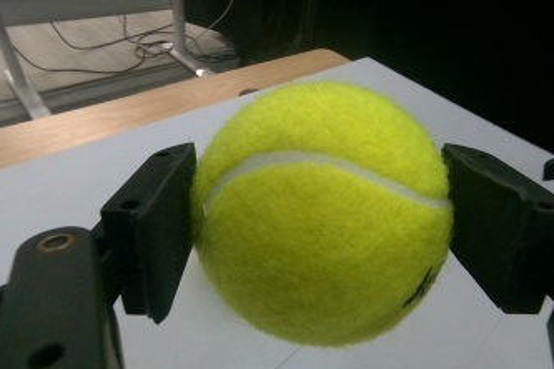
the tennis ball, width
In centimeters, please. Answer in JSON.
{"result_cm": 6.6}

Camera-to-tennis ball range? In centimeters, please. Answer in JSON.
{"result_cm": 7.8}

